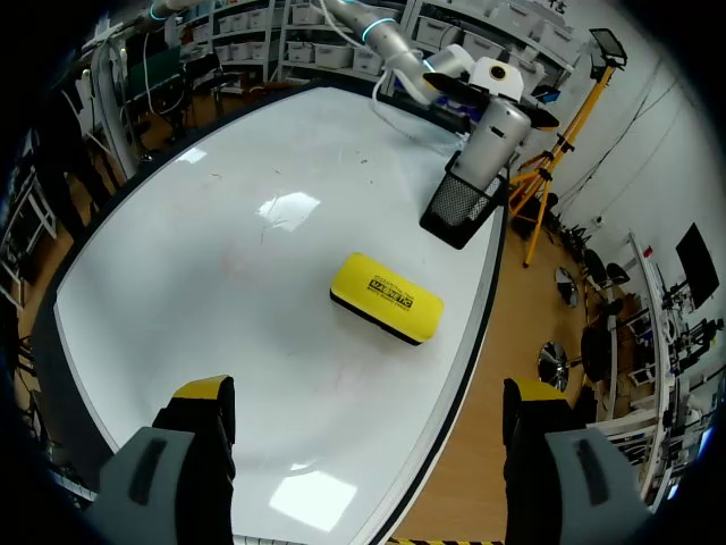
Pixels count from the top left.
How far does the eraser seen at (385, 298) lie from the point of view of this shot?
Its depth is about 9 inches.
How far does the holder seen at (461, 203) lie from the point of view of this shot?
Its depth is about 10 inches.
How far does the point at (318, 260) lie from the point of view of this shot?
Its depth is about 10 inches.
